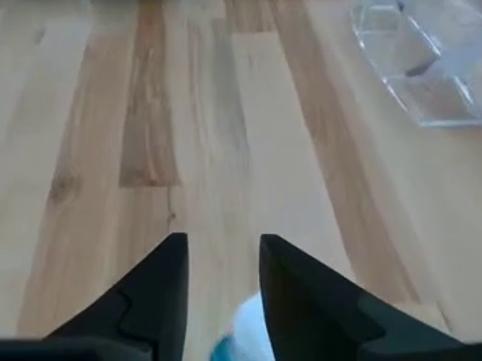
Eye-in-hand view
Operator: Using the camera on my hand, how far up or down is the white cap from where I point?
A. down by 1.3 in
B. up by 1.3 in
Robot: A
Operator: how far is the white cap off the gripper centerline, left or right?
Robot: right by 0.4 in
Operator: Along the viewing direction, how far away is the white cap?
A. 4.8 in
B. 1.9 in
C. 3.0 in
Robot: A
